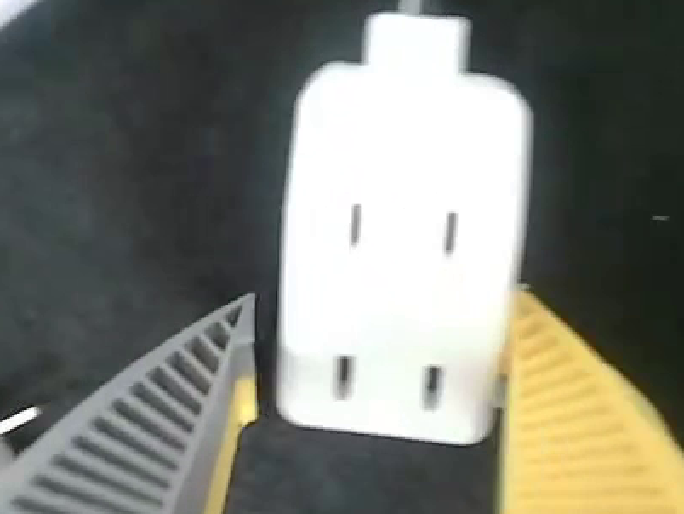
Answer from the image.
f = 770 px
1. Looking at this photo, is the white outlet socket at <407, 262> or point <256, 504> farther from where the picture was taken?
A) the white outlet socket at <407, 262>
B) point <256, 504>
B
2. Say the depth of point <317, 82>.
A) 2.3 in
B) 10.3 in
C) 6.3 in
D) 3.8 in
D
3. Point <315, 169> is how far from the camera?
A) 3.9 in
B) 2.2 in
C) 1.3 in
A
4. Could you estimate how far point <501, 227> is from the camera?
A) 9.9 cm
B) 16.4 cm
A
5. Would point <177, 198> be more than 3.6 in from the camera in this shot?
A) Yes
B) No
A
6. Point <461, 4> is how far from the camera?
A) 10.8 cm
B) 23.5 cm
A
